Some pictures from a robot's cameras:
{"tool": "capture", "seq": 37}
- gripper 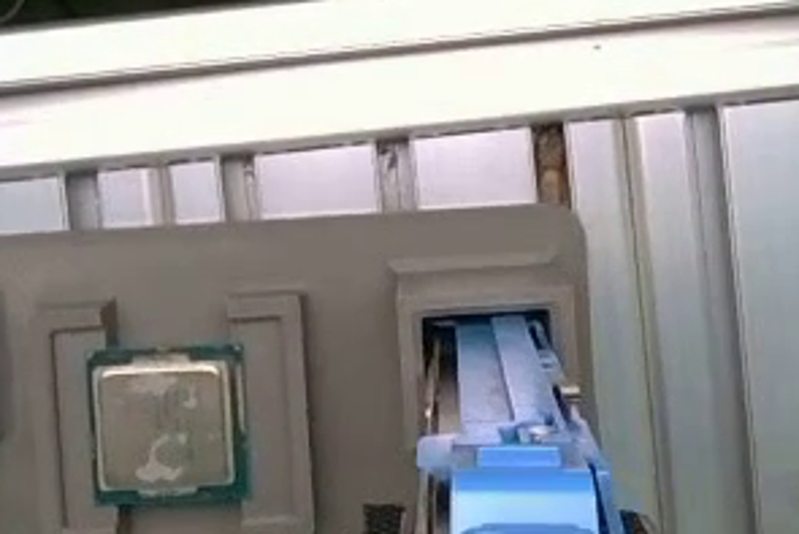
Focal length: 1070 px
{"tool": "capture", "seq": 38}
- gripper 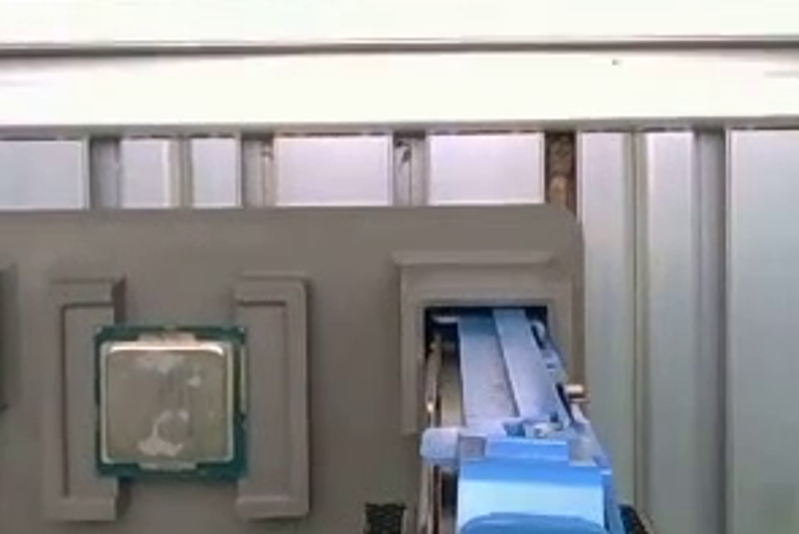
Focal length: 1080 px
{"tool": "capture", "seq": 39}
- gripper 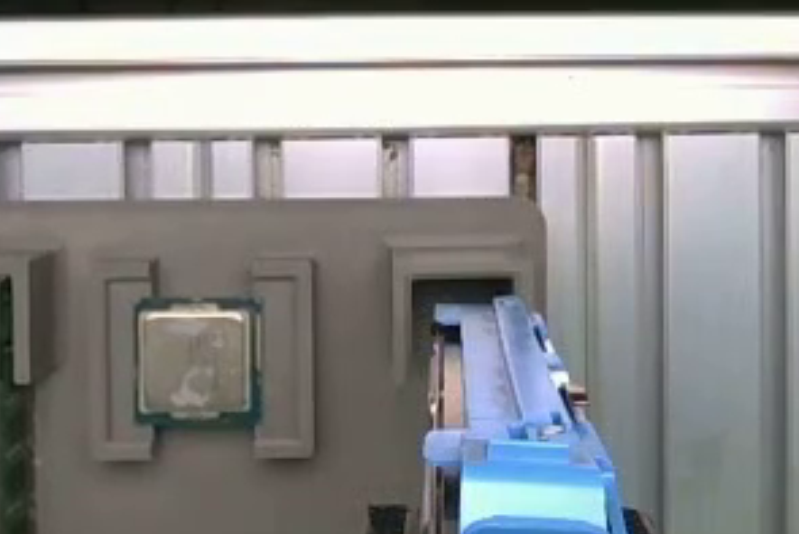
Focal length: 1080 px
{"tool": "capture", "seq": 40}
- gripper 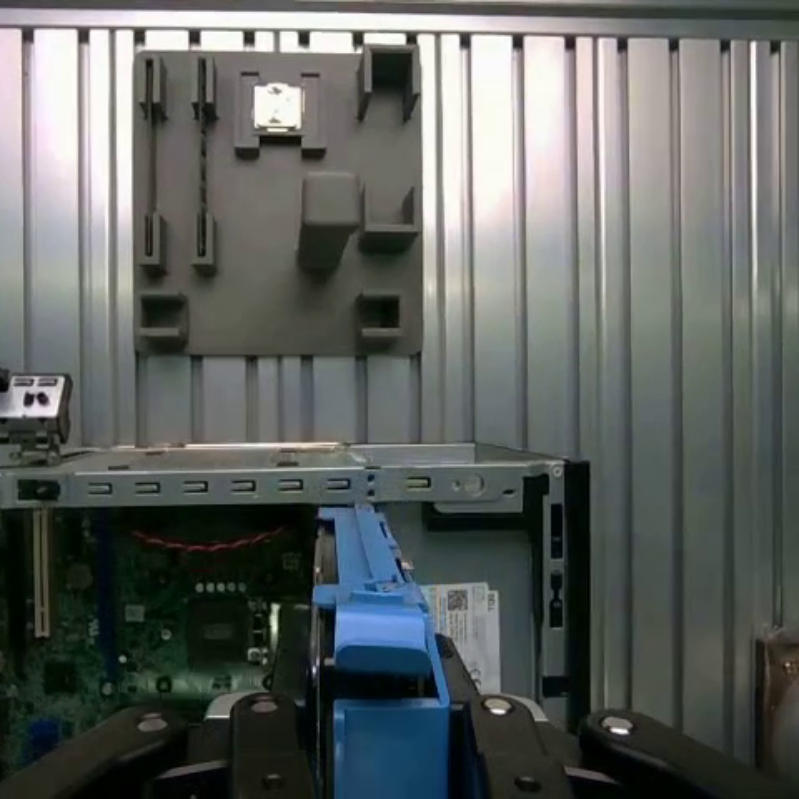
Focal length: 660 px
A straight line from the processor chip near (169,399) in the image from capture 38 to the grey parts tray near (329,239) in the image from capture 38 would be 0.054 meters long.
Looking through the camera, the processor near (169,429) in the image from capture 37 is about 0.252 meters away.
